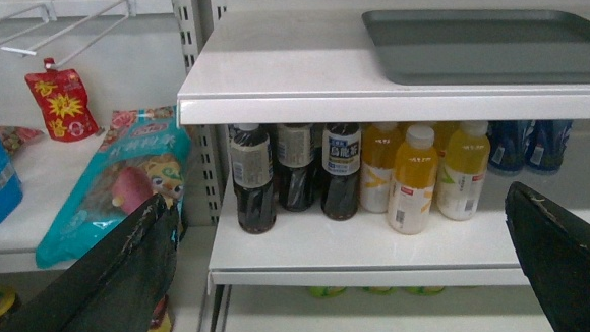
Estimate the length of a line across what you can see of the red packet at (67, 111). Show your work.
Real size ≈ 17.2 cm
Edges: (44, 60), (80, 140)
Apparent size = √((80 - 44)² + (140 - 60)²) = 88 px
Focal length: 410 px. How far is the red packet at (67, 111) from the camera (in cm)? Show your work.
Distance from the camera = focal length × real size / apparent size = 410 × 17.2 / 88 = 80.1 cm
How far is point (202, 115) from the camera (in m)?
0.47
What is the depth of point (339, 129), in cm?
62.0
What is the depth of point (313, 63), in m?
0.55
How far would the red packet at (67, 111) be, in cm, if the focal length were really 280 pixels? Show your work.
Distance from the camera = focal length × real size / apparent size = 280 × 17.2 / 88 = 54.7 cm
